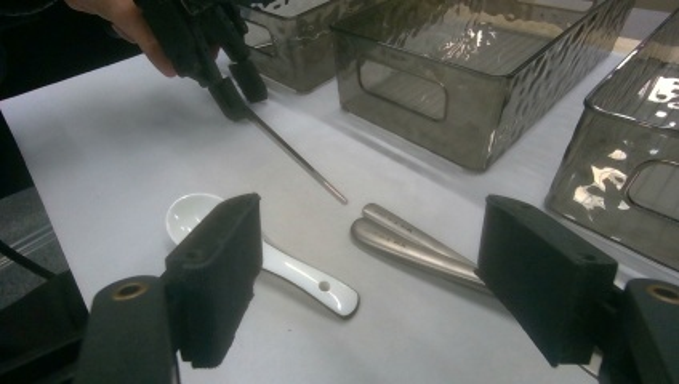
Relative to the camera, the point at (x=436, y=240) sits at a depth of 8.4 inches.
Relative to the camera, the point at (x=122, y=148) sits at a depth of 12.7 inches.
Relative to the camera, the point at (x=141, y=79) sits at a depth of 16.6 inches.
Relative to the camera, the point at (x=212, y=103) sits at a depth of 14.3 inches.
